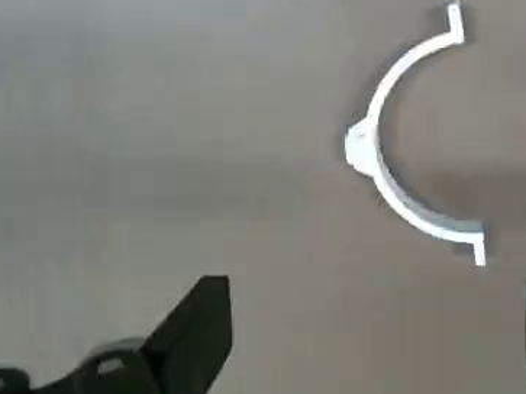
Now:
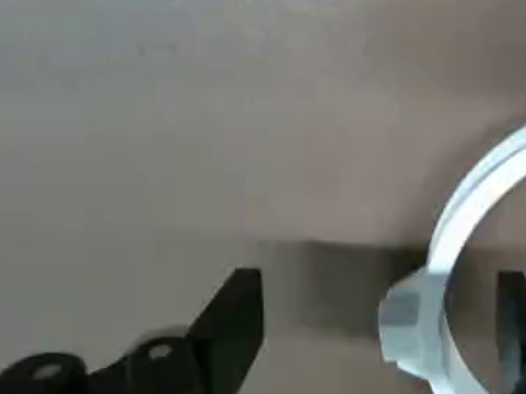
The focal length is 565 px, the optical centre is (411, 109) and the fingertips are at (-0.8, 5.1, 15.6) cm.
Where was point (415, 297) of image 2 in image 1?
[363, 135]
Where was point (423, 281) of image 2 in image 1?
[364, 121]
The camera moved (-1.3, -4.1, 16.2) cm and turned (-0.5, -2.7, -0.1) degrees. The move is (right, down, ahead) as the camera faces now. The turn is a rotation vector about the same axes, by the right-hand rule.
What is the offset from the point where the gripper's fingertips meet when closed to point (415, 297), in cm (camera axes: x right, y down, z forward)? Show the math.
Match in image 1: (363, 135)
Lens distortion: small
Corrected for the turn = (363, 135) rotated by (0.5, 2.7, 0.1) degrees = (390, 130)
Shift in y = 130 − 297 = -167 px
Pixels from centre = 130 − 109 = 21 px
Depth = (focal length × move down − pixels from centre × move ahead) / shift = (565 × (-4.1) − 21 × 16.2) / (-167) = (-2316.5 − 340.2) / (-167) = -2656.7 / (-167) = 15.9 cm
Right of the camera = (x − centre x) × depth / focal length = (415 − 411) × 15.9 / 565 = 0.1 cm
Down from the camera = (y − centre y) × depth / focal length = (297 − 109) × 15.9 / 565 = 5.3 cm
From the fingertips = (right, down, depth) − fingertips = (0.1, 5.3, 15.9) − (-0.8, 5.1, 15.6) = (0.9, 0.2, 0.3) cm
If I closed now, would that point be between the fingertips? yes
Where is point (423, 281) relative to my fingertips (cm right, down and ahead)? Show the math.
Match in image 1: (364, 121)
Lens distortion: small
Corrected for the turn = (364, 121) rotated by (0.5, 2.7, 0.1) degrees = (391, 116)
Shift in y = 116 − 281 = -165 px
Pixels from centre = 116 − 109 = 7 px
Depth = (focal length × move down − pixels from centre × move ahead) / shift = (565 × (-4.1) − 7 × 16.2) / (-165) = (-2316.5 − 113.4) / (-165) = -2429.9 / (-165) = 14.7 cm
Right of the camera = (x − centre x) × depth / focal length = (423 − 411) × 14.7 / 565 = 0.3 cm
Down from the camera = (y − centre y) × depth / focal length = (281 − 109) × 14.7 / 565 = 4.5 cm
From the fingertips = (right, down, depth) − fingertips = (0.3, 4.5, 14.7) − (-0.8, 5.1, 15.6) = (1.1, -0.6, -0.9) cm
If I closed now, would that point be between the fingertips? yes
